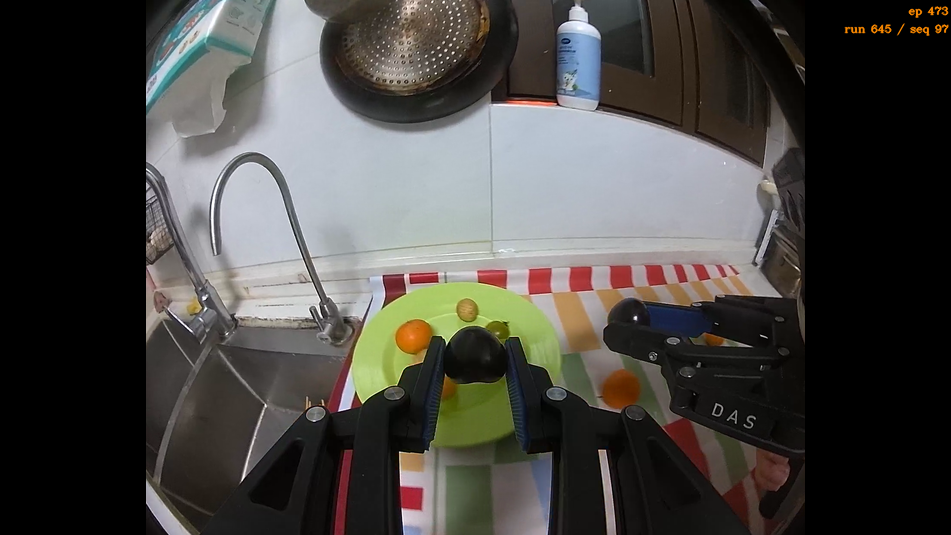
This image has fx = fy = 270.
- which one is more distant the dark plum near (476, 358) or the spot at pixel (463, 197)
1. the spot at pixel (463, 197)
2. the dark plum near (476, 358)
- 1
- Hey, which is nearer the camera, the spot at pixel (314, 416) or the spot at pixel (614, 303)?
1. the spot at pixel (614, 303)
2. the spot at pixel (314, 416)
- 2
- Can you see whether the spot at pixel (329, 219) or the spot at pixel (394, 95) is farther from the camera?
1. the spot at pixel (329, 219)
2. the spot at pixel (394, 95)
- 1
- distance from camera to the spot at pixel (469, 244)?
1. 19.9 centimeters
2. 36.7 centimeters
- 2
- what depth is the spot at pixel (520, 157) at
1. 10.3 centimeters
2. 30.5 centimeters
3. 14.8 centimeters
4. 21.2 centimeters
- 2
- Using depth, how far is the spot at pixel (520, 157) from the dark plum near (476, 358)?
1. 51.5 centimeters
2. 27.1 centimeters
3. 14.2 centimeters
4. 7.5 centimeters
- 2
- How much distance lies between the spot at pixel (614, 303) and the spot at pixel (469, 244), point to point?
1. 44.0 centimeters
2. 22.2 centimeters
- 2
